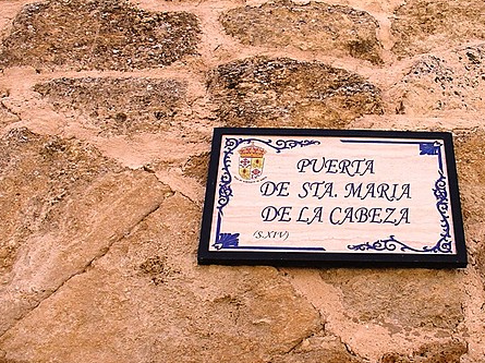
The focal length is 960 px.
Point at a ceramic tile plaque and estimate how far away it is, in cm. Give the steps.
Location: (332, 200)
Edge pixels: (206, 195), (459, 202)
Size in the image = √((459 − 206)² + (202 − 195)²) = 253 px
Actual size ≈ 51.4 cm
Distance from the camera = focal length × actual size ÷ size in the image = 960 × 51.4 ÷ 253 = 195.0 cm
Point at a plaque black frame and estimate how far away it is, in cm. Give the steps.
Location: (332, 256)
Edge pixels: (204, 204), (461, 215)
Size in the image = √((461 − 204)² + (215 − 204)²) = 257 px
Actual size ≈ 50.5 cm
Distance from the camera = focal length × actual size ÷ size in the image = 960 × 50.5 ÷ 257 = 188.6 cm
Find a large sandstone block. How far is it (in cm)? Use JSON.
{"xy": [146, 341], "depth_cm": 179.7}
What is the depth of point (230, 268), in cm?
188.7
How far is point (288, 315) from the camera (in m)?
1.838
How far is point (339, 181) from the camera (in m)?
1.986
